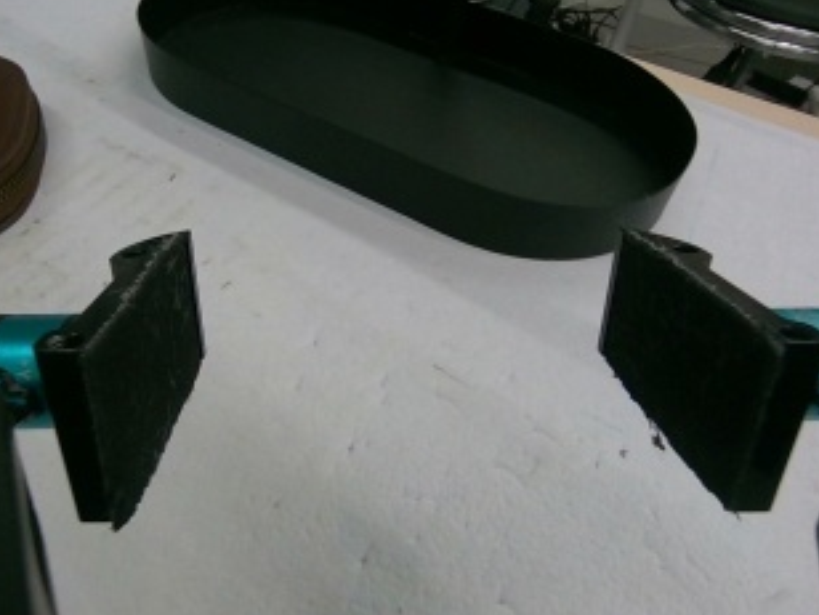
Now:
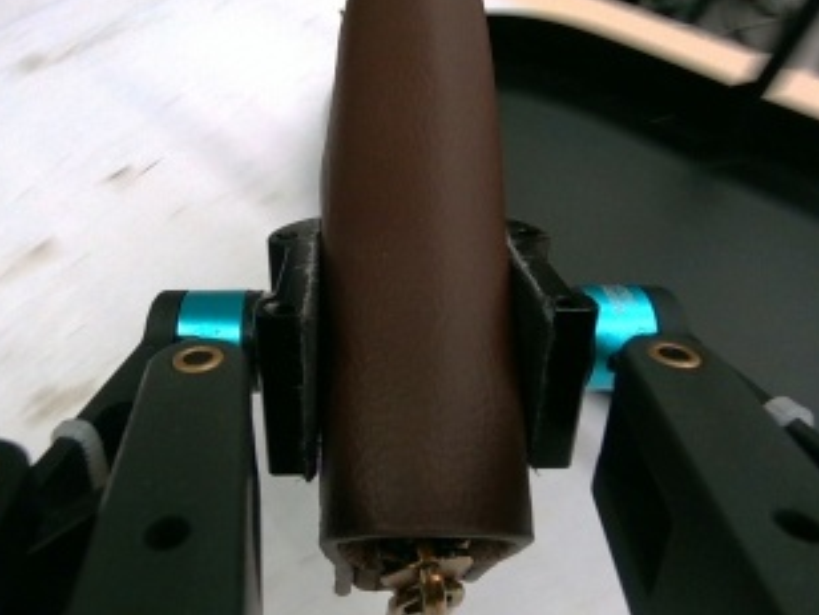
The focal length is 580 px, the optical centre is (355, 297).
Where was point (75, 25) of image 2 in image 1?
out of view
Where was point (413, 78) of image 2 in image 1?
out of view
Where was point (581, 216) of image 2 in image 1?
[344, 88]
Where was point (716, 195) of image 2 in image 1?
[446, 76]
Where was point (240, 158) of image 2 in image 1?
[66, 55]
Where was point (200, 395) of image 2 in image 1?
on the gripper
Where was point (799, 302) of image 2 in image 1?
[495, 131]
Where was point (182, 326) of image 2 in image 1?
on the gripper
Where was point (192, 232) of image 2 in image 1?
hidden
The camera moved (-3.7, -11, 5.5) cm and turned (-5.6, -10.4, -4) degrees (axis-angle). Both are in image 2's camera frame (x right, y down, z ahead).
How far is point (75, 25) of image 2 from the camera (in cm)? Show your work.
Same point in image 1: out of view, so can't triangulate
Depth by eye: about 35.2 cm
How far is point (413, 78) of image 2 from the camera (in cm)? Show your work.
Same point in image 1: out of view, so can't triangulate
Depth by eye: about 11.1 cm
